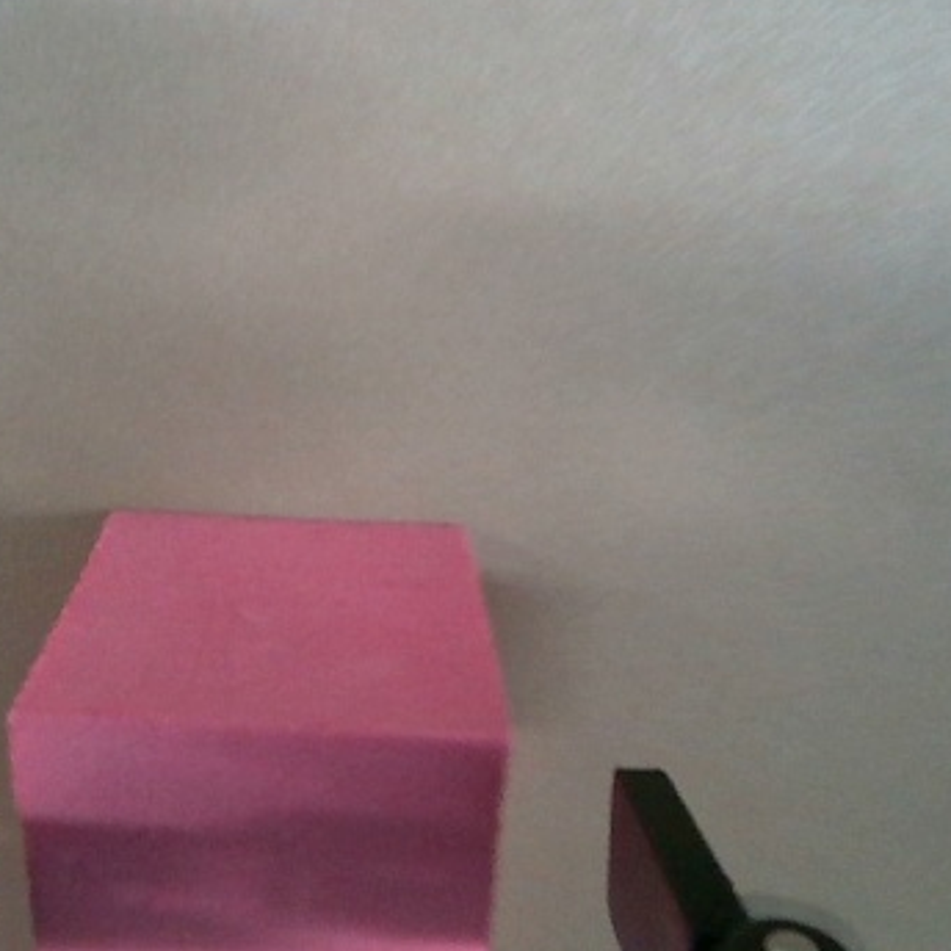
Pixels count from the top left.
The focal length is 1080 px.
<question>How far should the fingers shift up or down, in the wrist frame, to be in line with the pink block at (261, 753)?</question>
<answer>Up 27 mm.</answer>
